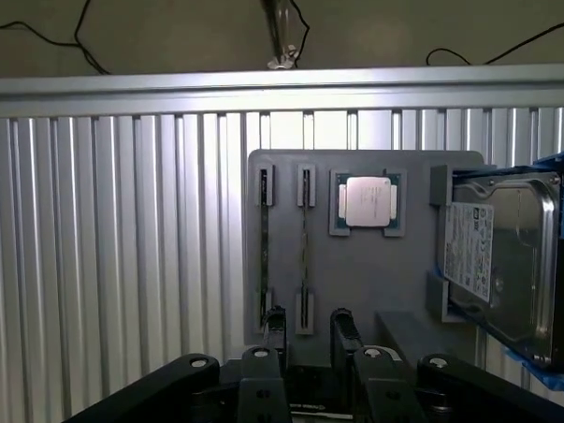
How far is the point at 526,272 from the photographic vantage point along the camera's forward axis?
19.2cm

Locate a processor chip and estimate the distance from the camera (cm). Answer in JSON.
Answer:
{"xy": [368, 200], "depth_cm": 31.1}

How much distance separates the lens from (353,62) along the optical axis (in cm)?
112.2

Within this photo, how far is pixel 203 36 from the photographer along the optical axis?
1.171 meters

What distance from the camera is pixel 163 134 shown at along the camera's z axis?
1.114ft

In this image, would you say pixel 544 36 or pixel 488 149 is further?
pixel 544 36

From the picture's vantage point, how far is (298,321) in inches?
12.33

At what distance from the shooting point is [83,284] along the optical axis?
348mm

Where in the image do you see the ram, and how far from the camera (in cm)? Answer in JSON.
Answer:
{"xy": [304, 248], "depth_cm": 32.4}

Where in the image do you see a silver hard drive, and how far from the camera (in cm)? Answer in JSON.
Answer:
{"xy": [507, 266], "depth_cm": 21.0}

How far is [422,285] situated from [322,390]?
128 millimetres

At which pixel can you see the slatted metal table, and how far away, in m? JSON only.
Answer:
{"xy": [119, 266], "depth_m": 0.346}

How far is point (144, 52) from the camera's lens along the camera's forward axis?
118.1 centimetres

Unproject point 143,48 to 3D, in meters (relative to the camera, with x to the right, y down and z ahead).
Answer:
(-0.448, -0.528, 1.181)

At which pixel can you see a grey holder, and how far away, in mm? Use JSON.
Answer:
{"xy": [371, 294], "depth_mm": 327}

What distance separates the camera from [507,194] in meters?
0.212

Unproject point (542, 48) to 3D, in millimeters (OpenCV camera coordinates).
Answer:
(777, -486, 1095)

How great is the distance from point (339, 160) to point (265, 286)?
129 mm

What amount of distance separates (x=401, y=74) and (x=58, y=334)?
40.5 cm

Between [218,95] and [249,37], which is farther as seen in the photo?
[249,37]

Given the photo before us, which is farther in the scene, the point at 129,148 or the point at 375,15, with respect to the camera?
the point at 375,15

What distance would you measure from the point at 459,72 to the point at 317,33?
0.912m
